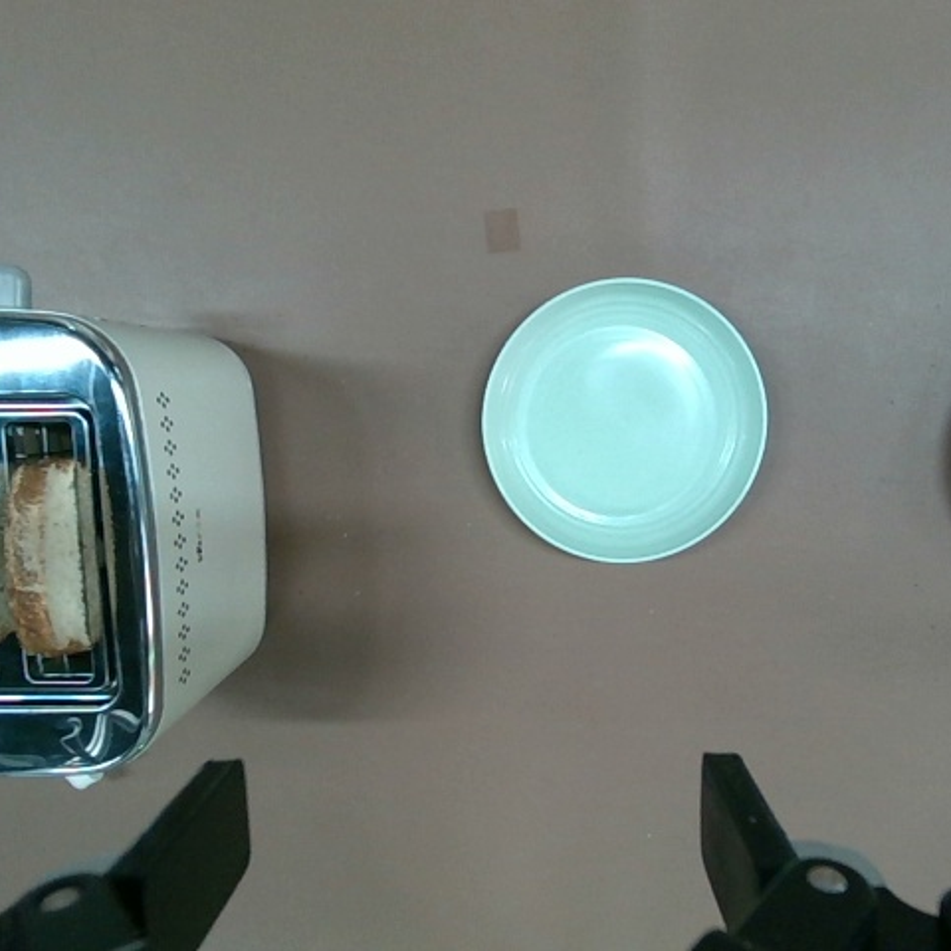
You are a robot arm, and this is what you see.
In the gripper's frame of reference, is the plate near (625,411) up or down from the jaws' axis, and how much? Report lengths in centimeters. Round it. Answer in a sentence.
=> For the arm to point straight at the plate near (625,411), its up/down shift in the tool frame is 8 centimeters up.
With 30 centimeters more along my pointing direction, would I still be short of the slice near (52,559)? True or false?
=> false
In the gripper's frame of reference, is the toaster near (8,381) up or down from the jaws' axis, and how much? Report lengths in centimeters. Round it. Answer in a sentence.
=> The up/down offset of the toaster near (8,381) from the tool axis, in the gripper frame, is 9 centimeters up.
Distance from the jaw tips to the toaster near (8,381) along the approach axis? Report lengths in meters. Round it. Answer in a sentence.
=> The fingertips would draw level with the toaster near (8,381) after a forward move of 0.23 meters.
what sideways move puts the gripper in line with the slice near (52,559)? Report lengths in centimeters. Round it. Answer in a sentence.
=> Measured left/right from the fingertips, the slice near (52,559) sits 22 centimeters to the left.
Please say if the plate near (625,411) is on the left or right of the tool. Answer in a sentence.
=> The lateral correction needed for the plate near (625,411) is to the right.
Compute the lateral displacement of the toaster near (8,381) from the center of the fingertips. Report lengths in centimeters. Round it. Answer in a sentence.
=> The off-center distance of the toaster near (8,381) from the gripper centerline is 25 centimeters to the left.
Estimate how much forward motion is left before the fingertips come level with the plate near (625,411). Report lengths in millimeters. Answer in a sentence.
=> The plate near (625,411) lies ahead of the gripper tips, along the gripper axis, by 396 millimeters.
